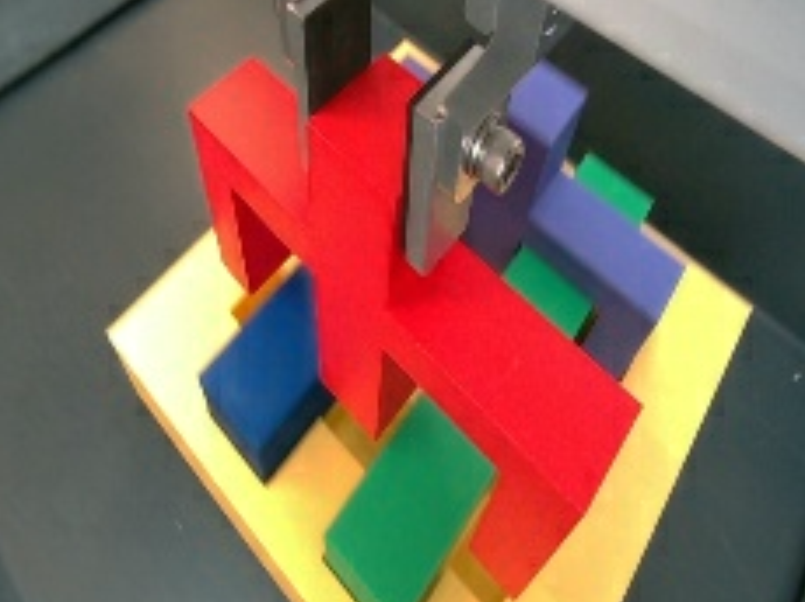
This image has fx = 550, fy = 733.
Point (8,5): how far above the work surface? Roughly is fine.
Approximately 30 millimeters.

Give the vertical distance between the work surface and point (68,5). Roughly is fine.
Approximately 18 millimeters.

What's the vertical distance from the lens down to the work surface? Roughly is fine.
Approximately 284 millimeters.

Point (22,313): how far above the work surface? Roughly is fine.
Approximately 0 millimeters.

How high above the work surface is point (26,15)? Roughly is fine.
Approximately 23 millimeters.

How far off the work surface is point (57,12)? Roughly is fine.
Approximately 18 millimeters.

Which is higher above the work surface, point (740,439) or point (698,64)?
Point (698,64).

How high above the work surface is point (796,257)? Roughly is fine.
Approximately 37 millimeters.

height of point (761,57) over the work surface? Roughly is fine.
Approximately 247 millimeters.

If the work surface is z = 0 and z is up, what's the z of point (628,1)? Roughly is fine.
Approximately 245 millimeters.

